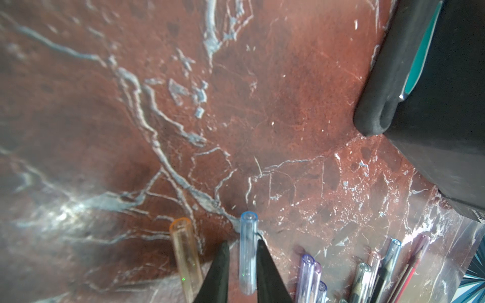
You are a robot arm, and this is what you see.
does the loose orange cover seen at (185, 252) fall within 2 centimetres of gripper tips
True or false? false
From the wrist cam's point of view, where is the loose blue cover seen at (248, 252) relative to the gripper's aim, horizontally and vertically, in cm? right 0.4 centimetres and down 0.5 centimetres
Let me know the depth of the loose blue cover seen at (248, 252). Answer in cm. around 9.8 centimetres
